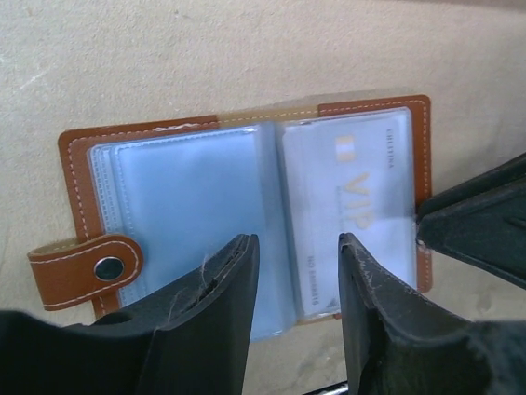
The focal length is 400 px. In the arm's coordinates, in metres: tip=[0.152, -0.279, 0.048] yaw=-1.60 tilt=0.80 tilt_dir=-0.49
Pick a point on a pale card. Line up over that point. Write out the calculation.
Pale card: pixel (350, 199)
Where the gripper would land: (272, 224)
Gap right in the image ≈ 0.036 m
Gap up in the image ≈ 0.009 m
Image right, in the arm's axes = (cos(yaw), sin(yaw)) = (cos(-1.60), sin(-1.60)) = (-0.029, -1.000)
Image up, in the arm's axes = (-sin(yaw), cos(yaw)) = (1.000, -0.029)
Move = gap right × image right + gap up × image up = 0.036 × (-0.029, -1.000) + 0.009 × (1.000, -0.029) = (0.008, -0.036) m
Target = tip + move = (0.152, -0.279) + (0.008, -0.036) = (0.160, -0.315) m
Distance to move = √(0.008² + (-0.036)²) = 0.037 m
Lined up before moving (within 0.02 m)? 0.037 ≥ 0.02, so no
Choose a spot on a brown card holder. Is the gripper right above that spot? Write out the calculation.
Brown card holder: pixel (75, 157)
Where the gripper would land: (272, 224)
Gap right in the image ≈ -0.073 m
Gap up in the image ≈ 0.031 m
Image right, in the arm's axes = (cos(yaw), sin(yaw)) = (cos(-1.60), sin(-1.60)) = (-0.029, -1.000)
Image up, in the arm's axes = (-sin(yaw), cos(yaw)) = (1.000, -0.029)
Move = gap right × image right + gap up × image up = -0.073 × (-0.029, -1.000) + 0.031 × (1.000, -0.029) = (0.033, 0.072) m
Target = tip + move = (0.152, -0.279) + (0.033, 0.072) = (0.185, -0.207) m
Distance to move = √(0.033² + 0.072²) = 0.079 m
Lined up (within 0.02 m)? 0.079 ≥ 0.02, so no
